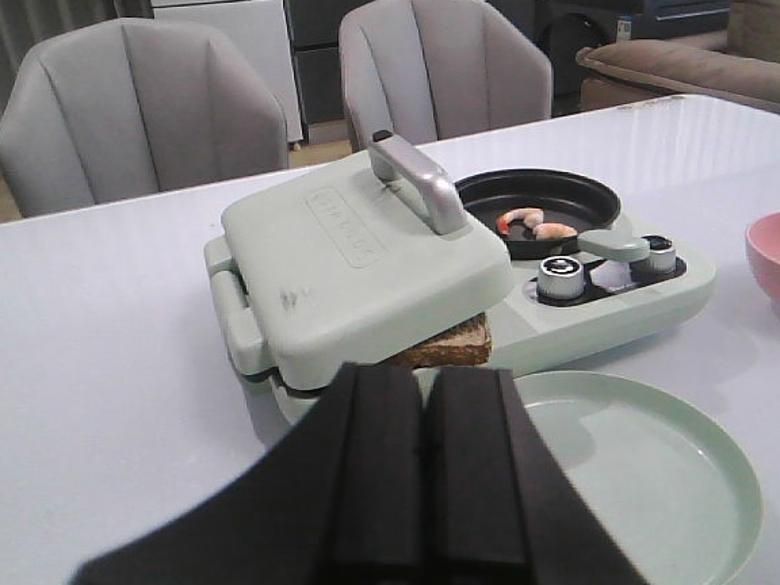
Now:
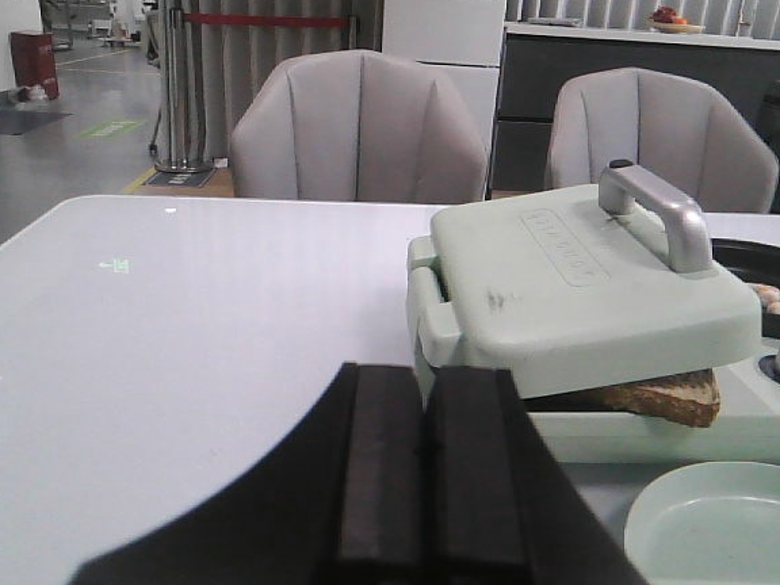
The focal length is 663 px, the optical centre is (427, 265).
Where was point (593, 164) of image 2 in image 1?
[389, 95]
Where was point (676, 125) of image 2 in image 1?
[456, 42]
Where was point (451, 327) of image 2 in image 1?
[253, 333]
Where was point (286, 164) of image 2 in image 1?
[67, 160]
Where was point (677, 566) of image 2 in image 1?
hidden
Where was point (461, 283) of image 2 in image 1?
[255, 287]
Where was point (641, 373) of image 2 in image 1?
[423, 334]
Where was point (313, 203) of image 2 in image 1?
[102, 207]
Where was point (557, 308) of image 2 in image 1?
[343, 294]
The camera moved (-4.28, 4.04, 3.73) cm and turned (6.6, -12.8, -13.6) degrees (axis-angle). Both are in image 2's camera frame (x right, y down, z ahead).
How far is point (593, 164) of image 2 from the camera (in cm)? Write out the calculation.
Match in image 1: (389, 95)
Lens distortion: small
With the camera's turn undone = (389, 95) rotated by (-6.6, 12.8, 13.6) degrees = (568, 185)
Shift in x = 568 - 593 = -25 px
Pixels from centre = 568 - 427 = 141 px
Depth = (focal length * move right - pixels from centre * move ahead) / shift = (663 * (-4.28) - 141 * 3.73) / (-25) = (-2837.64 - 525.93) / (-25) = -3363.57 / (-25) = 134.5 cm
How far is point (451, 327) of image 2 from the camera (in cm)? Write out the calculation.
Match in image 1: (253, 333)
Lens distortion: small
With the camera's turn undone = (253, 333) rotated by (-6.6, 12.8, 13.6) degrees = (383, 382)
Shift in x = 383 - 451 = -68 px
Pixels from centre = 383 - 427 = -44 px
Depth = (focal length * move right - pixels from centre * move ahead) / shift = (663 * (-4.28) - (-44) * 3.73) / (-68) = (-2837.64 - (-164.12)) / (-68) = -2673.52 / (-68) = 39.3 cm
